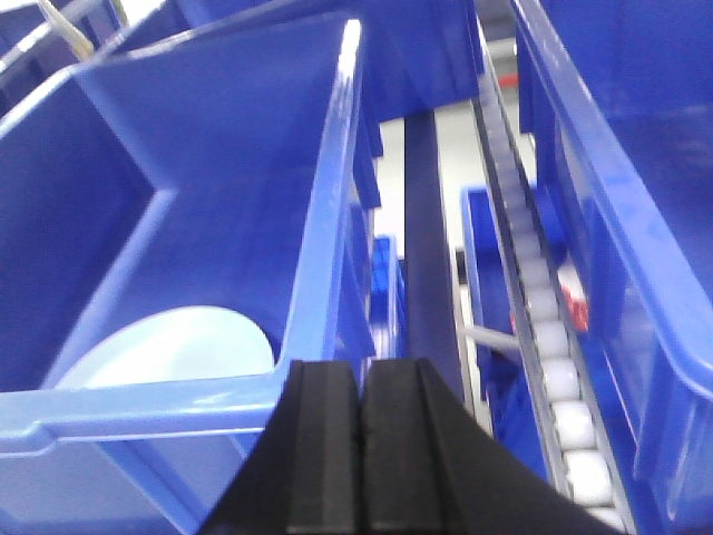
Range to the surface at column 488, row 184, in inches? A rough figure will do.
24
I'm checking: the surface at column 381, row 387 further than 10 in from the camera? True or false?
False
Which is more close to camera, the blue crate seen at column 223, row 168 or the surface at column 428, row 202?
surface at column 428, row 202
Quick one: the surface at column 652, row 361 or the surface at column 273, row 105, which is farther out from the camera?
surface at column 273, row 105
